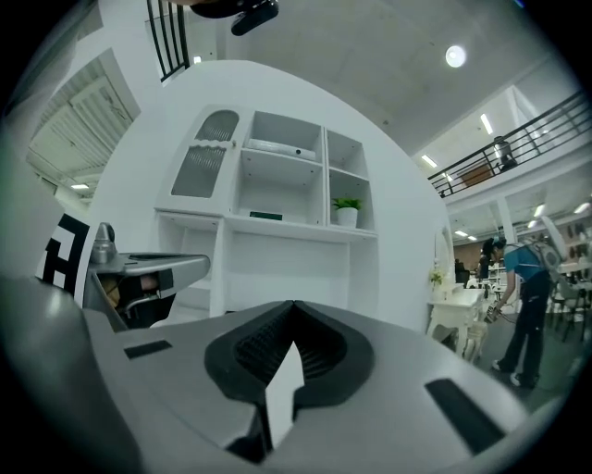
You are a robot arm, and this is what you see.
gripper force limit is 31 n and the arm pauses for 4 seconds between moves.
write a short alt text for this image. wide-angle gripper view of a white cabinet in a bright indoor space, with a person bending over in the background.
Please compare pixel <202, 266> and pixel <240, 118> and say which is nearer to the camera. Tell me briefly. It's pixel <202, 266>.
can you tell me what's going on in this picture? it's a fisheye view past a grey gripper towards a white shelving unit with a few items on it, with a person leaning over near a white table on the right and a railed upper level above.
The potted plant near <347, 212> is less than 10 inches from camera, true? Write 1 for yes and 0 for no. 0
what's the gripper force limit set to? the gripper force limit is 31 n.
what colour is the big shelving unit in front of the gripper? the shelving unit is white.
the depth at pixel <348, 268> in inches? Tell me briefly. It's about 32.7 inches away.
